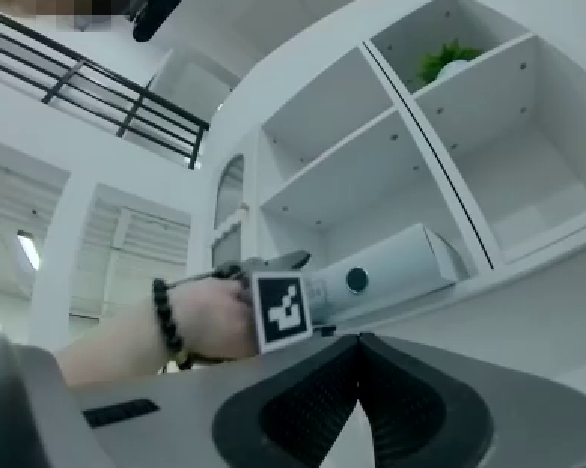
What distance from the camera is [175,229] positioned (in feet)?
7.905

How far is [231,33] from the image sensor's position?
9.590 feet

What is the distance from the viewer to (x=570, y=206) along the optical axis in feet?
0.751

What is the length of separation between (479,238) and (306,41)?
180.2 cm

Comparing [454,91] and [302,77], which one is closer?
[454,91]

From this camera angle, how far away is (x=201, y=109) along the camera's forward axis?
431.1 cm

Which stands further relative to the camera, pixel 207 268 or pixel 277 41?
pixel 277 41

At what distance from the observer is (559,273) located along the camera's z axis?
0.769ft

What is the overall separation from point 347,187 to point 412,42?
0.444m

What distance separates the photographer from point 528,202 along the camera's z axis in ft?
0.985

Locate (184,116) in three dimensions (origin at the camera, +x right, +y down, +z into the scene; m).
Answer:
(-1.277, -1.277, 2.398)

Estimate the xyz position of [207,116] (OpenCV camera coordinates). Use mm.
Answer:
(-1873, -2366, 4463)

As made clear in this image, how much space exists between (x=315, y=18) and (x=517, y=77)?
3.836m

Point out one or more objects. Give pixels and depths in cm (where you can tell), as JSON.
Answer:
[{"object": "box", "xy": [393, 261]}, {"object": "green plant", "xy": [446, 56], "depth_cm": 33.0}]

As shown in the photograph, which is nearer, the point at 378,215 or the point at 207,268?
the point at 378,215

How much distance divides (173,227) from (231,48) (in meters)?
2.814

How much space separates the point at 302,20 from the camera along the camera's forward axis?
273.0 centimetres

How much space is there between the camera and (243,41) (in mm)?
3065
